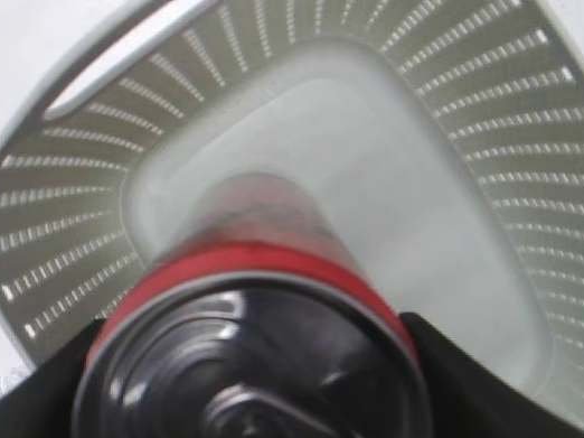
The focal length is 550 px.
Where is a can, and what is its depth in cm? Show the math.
Position in the image: (251, 402)
Endpoints: (88, 355), (414, 355)
Apparent span = 414 − 88 = 326 px
True span ≈ 5.1 cm
Distance from the camera = focal length × true span / apparent span = 550 × 5.1 / 326 = 8.6 cm
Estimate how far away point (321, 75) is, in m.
0.207
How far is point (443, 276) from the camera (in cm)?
22.3
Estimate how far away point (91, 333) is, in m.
0.110
